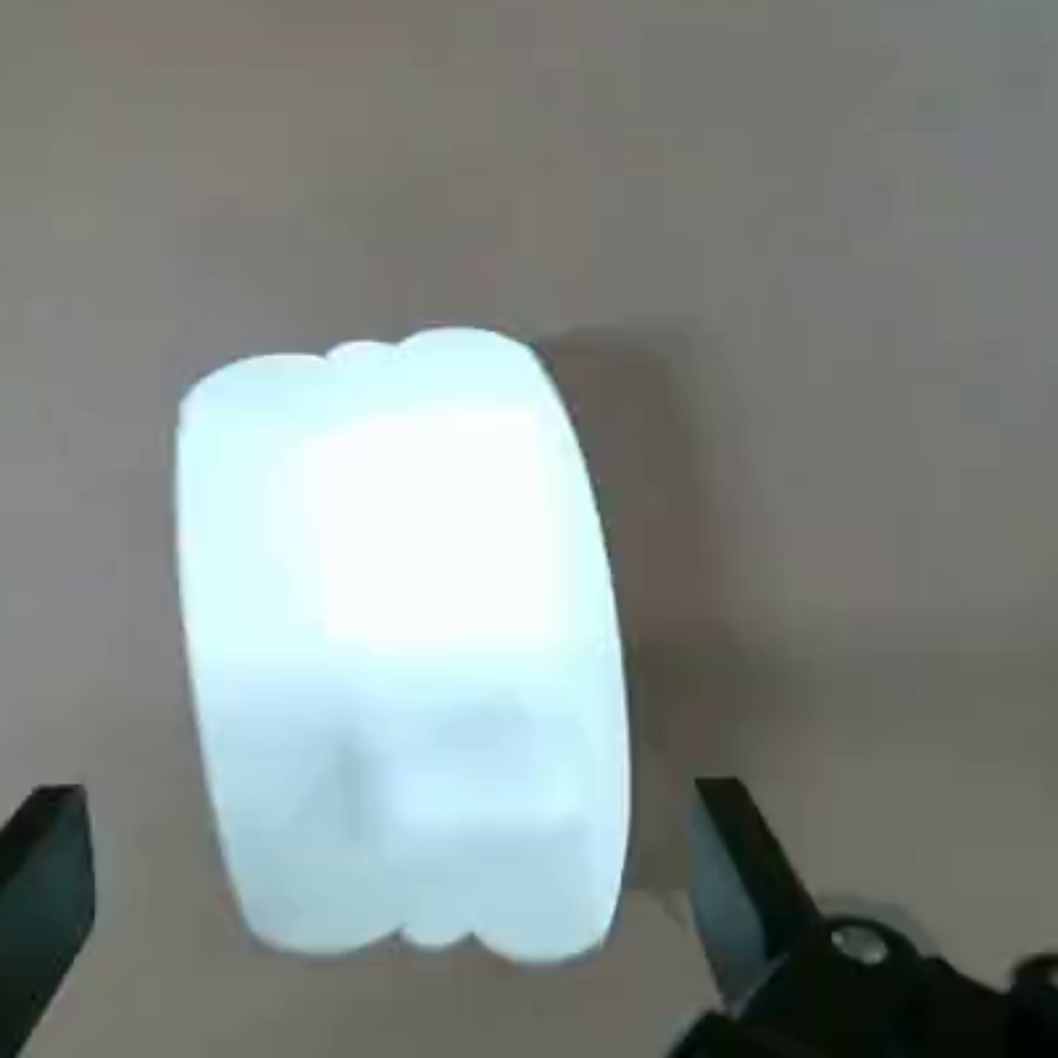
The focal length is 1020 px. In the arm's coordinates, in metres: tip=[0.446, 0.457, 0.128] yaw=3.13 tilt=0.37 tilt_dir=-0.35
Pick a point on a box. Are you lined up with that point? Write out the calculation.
Box: at (401, 640)
Spot straight below the gripper: (561, 657)
Gap right in the picture ~ -0.042 m
Gap up in the picture ~ 0.002 m
Picture right, in the arm's axes = (cos(yaw), sin(yaw)) = (cos(3.13), sin(3.13)) = (-1.000, 0.012)
Picture up, in the arm's axes = (-sin(yaw), cos(yaw)) = (-0.012, -1.000)
Move = gap right * picture right + gap up * picture up = -0.042 * (-1.000, 0.012) + 0.002 * (-0.012, -1.000) = (0.042, -0.003) m
Target = tip + move = (0.446, 0.457) + (0.042, -0.003) = (0.488, 0.454) m
Distance to move = sqrt(0.042**2 + (-0.003)**2) = 0.042 m
Lined up (within 0.02 m)? 0.042 >= 0.02, so no
